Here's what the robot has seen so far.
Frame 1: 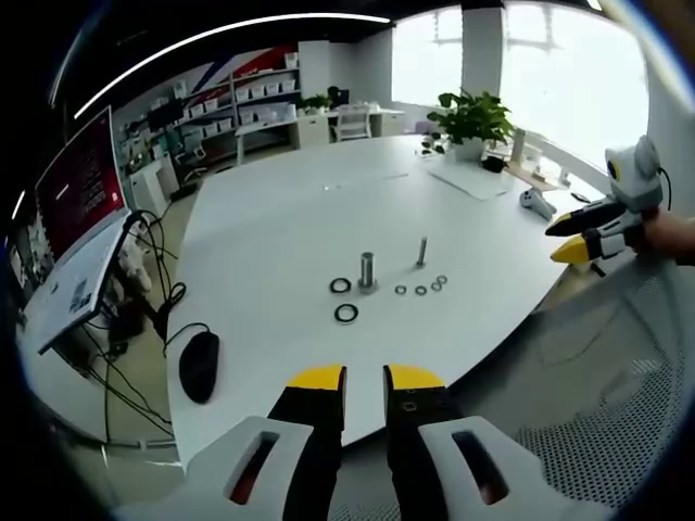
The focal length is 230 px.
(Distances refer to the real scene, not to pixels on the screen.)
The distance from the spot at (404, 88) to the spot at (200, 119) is 176.9 in.
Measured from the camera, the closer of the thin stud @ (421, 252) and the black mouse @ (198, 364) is the black mouse.
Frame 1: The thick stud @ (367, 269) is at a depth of 13.4 in.
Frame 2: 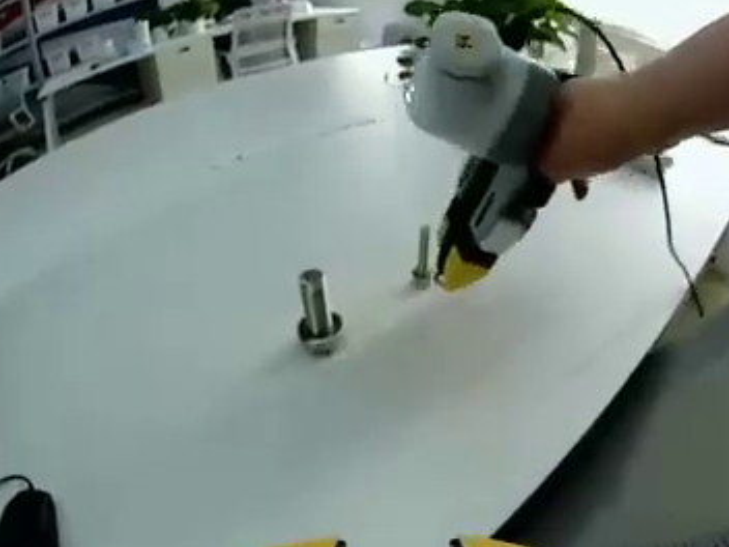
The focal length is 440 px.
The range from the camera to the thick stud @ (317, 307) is 12.8 in.
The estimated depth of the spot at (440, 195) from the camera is 21.1 in.
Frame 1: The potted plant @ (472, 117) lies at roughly 30.7 in from the camera.
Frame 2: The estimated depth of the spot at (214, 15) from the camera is 130.2 in.
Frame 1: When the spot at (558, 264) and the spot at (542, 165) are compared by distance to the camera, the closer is the spot at (558, 264).
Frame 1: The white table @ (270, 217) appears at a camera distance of 21.9 in.
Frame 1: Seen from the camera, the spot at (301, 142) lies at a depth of 108.3 in.
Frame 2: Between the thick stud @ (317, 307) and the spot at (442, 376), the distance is 4.2 in.
